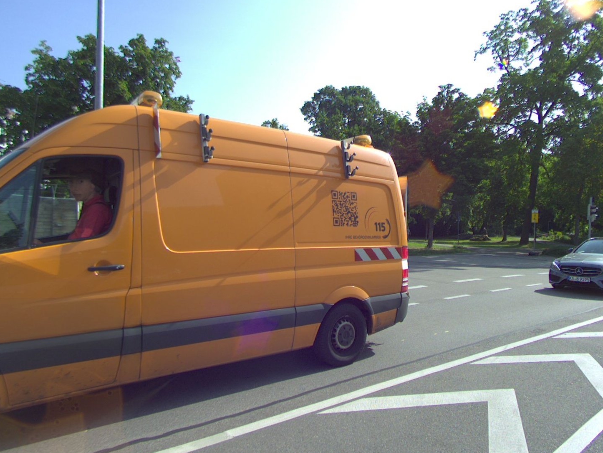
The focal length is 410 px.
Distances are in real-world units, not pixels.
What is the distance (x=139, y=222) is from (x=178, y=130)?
0.89 m

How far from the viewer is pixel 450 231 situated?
7586cm

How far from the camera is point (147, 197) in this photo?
3488 millimetres

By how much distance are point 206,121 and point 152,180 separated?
0.79 metres

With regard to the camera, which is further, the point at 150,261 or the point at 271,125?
the point at 271,125

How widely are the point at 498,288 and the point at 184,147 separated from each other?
9.76 metres

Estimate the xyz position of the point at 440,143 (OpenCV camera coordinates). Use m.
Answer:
(9.66, -5.55, 28.52)

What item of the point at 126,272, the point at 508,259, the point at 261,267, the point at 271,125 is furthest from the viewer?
the point at 508,259

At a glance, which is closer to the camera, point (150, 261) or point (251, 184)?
point (150, 261)

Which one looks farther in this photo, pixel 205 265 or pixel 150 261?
pixel 205 265

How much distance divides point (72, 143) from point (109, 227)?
689 mm

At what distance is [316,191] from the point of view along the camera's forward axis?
15.0ft

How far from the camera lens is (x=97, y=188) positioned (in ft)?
11.8

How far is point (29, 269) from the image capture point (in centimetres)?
295

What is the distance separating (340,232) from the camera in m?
4.72

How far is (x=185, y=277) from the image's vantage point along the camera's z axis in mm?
3599

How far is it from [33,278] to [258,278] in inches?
71.4

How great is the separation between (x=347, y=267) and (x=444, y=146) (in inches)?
1012

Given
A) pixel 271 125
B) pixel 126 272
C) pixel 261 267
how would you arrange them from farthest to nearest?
pixel 271 125 > pixel 261 267 > pixel 126 272

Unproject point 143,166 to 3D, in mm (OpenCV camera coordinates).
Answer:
(-1329, -479, 3509)

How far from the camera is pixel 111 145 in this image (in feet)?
11.1

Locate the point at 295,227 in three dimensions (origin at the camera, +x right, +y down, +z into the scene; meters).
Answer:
(-0.07, 0.01, 4.35)

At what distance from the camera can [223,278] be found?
12.5 feet
